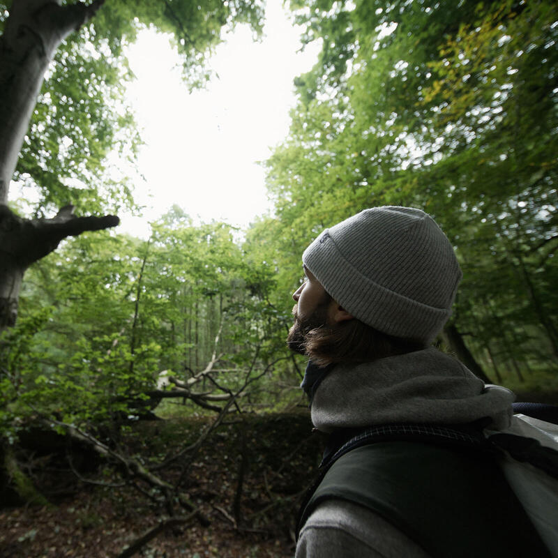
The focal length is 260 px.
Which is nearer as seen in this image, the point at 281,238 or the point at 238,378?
the point at 281,238

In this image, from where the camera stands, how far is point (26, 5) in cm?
281

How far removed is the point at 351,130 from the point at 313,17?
3.27 m

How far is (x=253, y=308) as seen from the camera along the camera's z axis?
4.91m

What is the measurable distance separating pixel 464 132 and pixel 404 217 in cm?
354

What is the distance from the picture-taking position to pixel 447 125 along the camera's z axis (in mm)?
3623

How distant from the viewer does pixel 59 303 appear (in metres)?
6.95

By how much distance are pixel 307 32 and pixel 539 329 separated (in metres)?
7.25

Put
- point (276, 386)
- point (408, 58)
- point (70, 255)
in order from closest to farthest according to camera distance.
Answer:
1. point (408, 58)
2. point (70, 255)
3. point (276, 386)

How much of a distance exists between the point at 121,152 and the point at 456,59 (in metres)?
6.42

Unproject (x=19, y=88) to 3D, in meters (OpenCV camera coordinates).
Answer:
(-2.42, -1.77, 2.46)

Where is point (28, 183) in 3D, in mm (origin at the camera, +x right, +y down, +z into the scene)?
(-4871, -1855, 5137)

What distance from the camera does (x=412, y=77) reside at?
4.17 meters

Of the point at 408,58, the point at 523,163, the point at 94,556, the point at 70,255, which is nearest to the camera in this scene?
the point at 523,163

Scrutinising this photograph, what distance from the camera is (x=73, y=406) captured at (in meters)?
3.25

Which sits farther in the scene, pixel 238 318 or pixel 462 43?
pixel 238 318

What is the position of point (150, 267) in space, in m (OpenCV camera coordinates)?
(-2.63, -0.24, 5.39)

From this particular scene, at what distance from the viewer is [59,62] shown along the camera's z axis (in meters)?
4.76

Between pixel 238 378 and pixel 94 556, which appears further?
pixel 238 378

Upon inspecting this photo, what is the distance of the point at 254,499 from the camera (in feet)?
14.2

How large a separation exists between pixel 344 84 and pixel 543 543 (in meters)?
8.50

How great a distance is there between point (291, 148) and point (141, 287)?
174 inches

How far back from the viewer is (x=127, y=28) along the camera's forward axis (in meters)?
5.03
